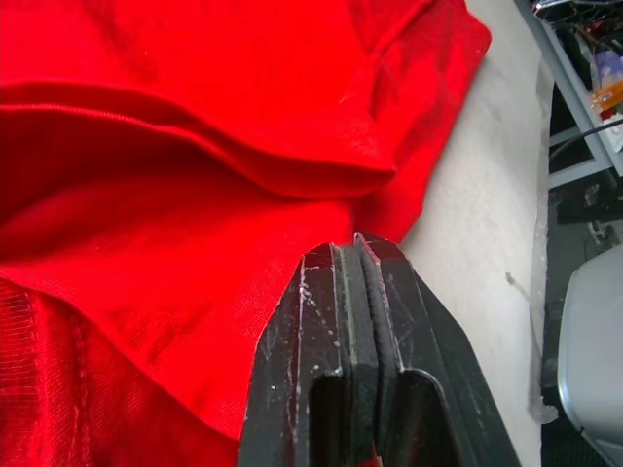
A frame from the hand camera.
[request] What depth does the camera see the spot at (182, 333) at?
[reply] About 90 millimetres.
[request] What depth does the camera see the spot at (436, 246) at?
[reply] About 197 millimetres.
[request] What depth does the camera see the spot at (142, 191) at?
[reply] About 102 millimetres.
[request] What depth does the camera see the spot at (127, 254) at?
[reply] About 96 millimetres.
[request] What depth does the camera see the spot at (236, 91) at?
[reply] About 147 millimetres.
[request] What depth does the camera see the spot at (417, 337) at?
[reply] About 61 millimetres.
